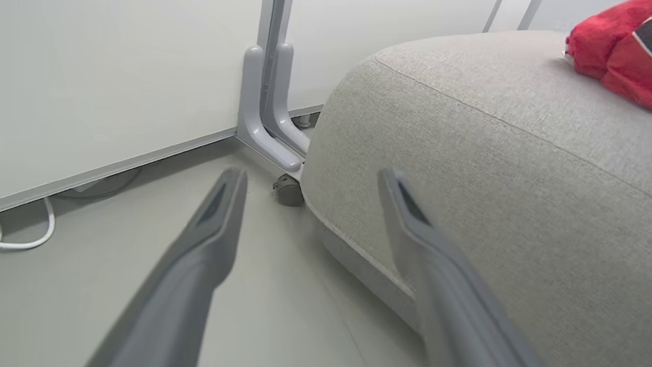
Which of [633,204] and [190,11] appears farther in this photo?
[190,11]

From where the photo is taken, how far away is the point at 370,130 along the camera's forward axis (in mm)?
380

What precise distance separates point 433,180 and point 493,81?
0.118 metres

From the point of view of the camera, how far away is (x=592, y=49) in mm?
357

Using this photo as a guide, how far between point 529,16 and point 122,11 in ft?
4.649

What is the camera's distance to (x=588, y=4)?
1.112 meters

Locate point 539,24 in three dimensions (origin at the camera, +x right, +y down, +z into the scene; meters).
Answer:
(0.810, -0.601, 1.262)

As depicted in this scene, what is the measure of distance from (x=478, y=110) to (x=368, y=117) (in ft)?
0.366

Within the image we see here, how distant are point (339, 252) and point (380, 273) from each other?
0.256 ft

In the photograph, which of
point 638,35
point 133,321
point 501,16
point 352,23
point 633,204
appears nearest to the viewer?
point 133,321

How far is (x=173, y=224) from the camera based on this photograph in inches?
22.17

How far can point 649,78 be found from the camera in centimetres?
32.2

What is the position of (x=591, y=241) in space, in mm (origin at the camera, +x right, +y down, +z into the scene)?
(206, 45, 272)

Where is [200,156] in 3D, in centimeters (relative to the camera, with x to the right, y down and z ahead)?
(-25.5, -5.5, 70.7)

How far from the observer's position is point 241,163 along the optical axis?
71.9 centimetres

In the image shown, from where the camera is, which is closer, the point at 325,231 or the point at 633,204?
the point at 633,204

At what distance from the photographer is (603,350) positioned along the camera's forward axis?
0.928 ft

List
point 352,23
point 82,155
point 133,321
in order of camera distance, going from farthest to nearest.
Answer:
point 352,23
point 82,155
point 133,321

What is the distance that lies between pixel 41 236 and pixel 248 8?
456mm

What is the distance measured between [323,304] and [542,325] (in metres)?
0.284

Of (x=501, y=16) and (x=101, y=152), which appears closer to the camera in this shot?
(x=101, y=152)

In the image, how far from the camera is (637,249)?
25.6cm

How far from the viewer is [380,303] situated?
1.767ft
